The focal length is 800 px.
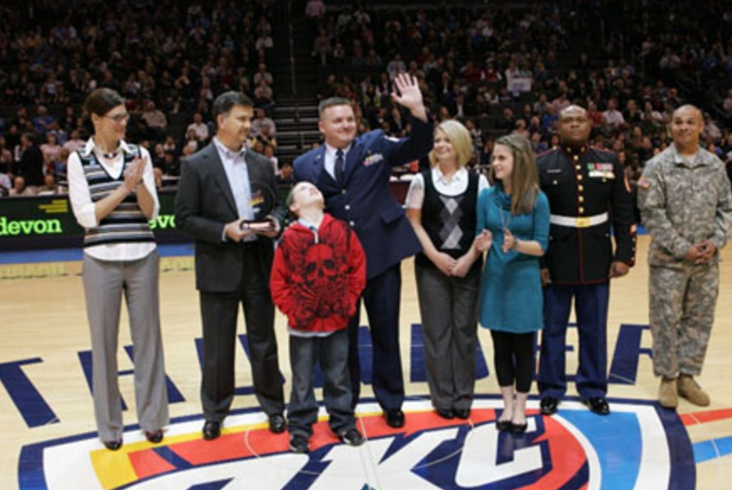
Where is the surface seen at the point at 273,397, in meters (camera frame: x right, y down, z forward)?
(-0.54, 0.90, 4.71)

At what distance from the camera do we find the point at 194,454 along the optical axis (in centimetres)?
436

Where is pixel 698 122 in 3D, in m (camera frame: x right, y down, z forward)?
(1.95, -0.72, 4.68)

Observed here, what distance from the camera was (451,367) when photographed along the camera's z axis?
191 inches

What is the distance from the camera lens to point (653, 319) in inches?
194

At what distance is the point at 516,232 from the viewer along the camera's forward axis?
4.51 meters

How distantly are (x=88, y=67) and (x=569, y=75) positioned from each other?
1104cm

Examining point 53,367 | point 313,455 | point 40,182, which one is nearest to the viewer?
point 313,455

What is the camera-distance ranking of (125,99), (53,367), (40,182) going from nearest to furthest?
(53,367), (40,182), (125,99)

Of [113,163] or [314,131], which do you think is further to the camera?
[314,131]

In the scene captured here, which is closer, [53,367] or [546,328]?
[546,328]

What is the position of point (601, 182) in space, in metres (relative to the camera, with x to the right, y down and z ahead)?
(1.39, -0.37, 4.72)

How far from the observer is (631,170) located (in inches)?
566

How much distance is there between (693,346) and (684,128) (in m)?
1.35

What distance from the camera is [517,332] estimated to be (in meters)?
4.45

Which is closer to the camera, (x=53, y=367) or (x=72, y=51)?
(x=53, y=367)

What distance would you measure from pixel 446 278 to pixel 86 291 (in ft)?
6.76

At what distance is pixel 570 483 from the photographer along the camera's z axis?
153 inches

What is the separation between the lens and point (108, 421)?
447 centimetres

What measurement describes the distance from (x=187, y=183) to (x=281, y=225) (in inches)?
22.6

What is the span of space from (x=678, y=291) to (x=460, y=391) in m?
1.45

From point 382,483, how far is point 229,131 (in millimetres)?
2049

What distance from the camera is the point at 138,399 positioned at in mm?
4594
